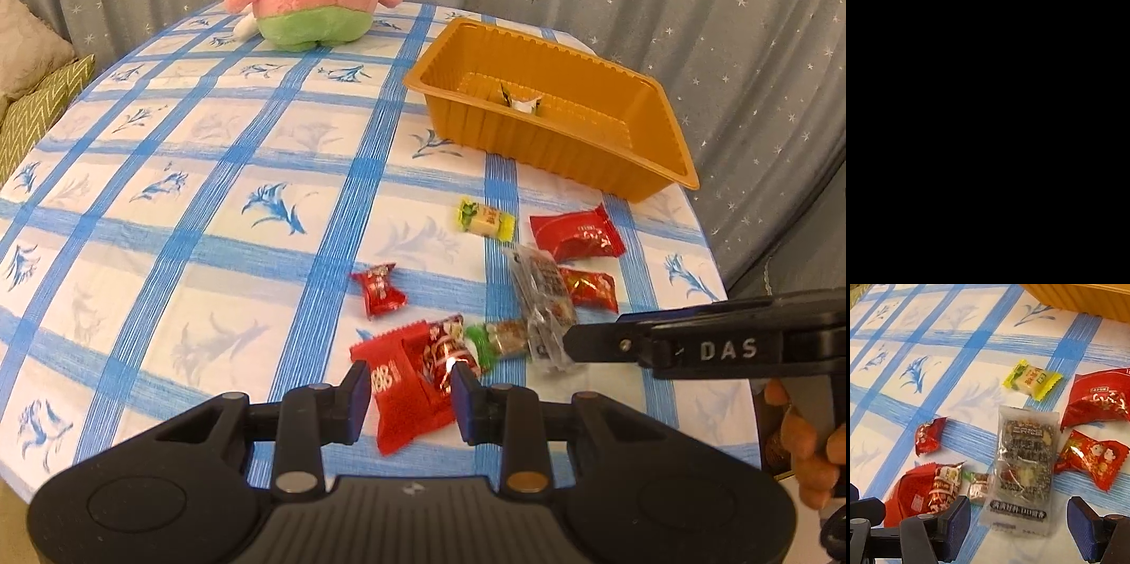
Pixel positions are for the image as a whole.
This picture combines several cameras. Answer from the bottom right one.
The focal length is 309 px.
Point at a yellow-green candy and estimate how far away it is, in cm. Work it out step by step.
Position in the image: (1033, 380)
Edges: (1026, 395), (1038, 368)
Apparent size = sqrt((1038 - 1026)^2 + (395 - 368)^2) = 30 px
Real size: about 2.5 cm
Distance = focal length * real size / apparent size = 309 * 2.5 / 30 = 25.8 cm
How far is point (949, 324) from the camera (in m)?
0.38
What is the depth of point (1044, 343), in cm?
29.0
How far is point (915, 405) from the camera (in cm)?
31.8
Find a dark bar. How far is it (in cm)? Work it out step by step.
Position in the image: (1025, 470)
Edges: (992, 467), (1052, 475)
Apparent size = sqrt((1052 - 992)^2 + (475 - 467)^2) = 61 px
Real size: about 4.0 cm
Distance = focal length * real size / apparent size = 309 * 4.0 / 61 = 20.3 cm
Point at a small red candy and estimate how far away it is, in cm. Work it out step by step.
Position in the image: (929, 435)
Edges: (924, 454), (932, 419)
Apparent size = sqrt((932 - 924)^2 + (454 - 419)^2) = 36 px
Real size: about 3.1 cm
Distance = focal length * real size / apparent size = 309 * 3.1 / 36 = 26.6 cm
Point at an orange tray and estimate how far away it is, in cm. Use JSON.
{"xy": [1101, 298], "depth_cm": 23.9}
